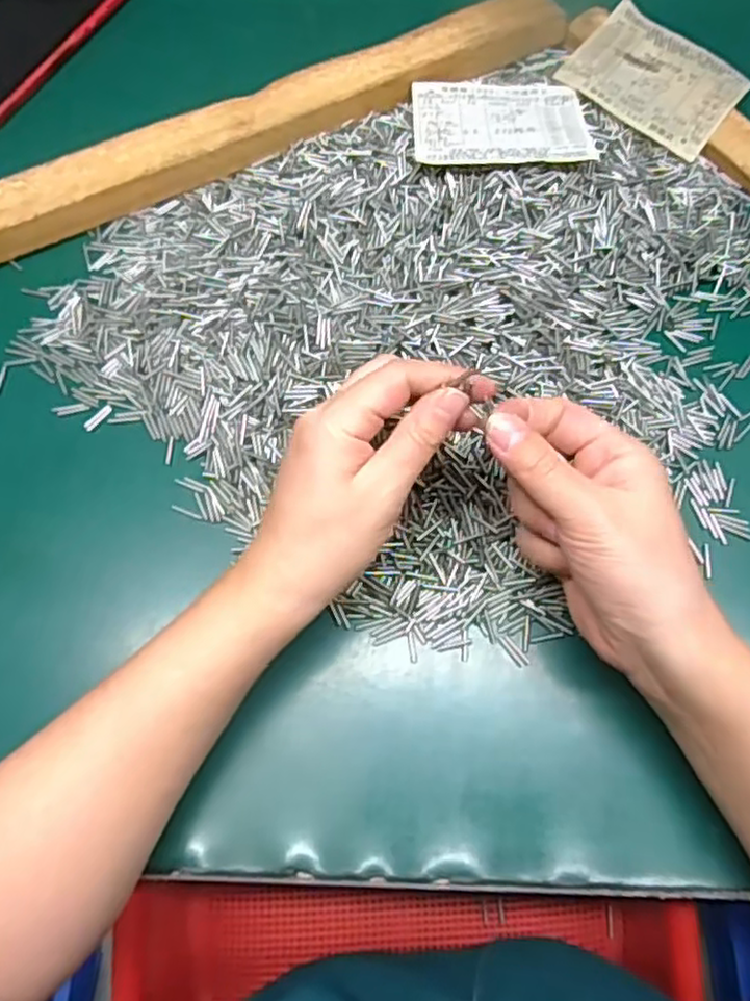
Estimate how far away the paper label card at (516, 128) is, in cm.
45.9
